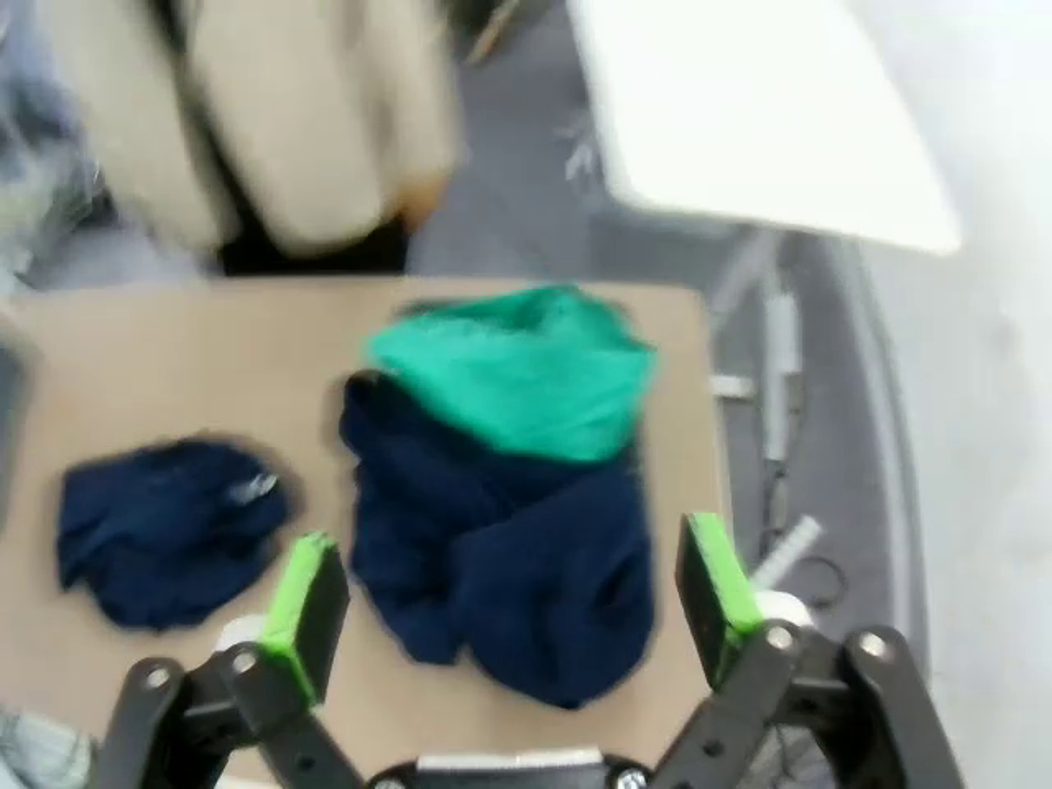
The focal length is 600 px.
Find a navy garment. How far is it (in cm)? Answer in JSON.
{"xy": [510, 558], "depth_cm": 42.5}
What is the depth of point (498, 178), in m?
1.871
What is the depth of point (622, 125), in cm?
82.3
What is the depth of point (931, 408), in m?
1.455
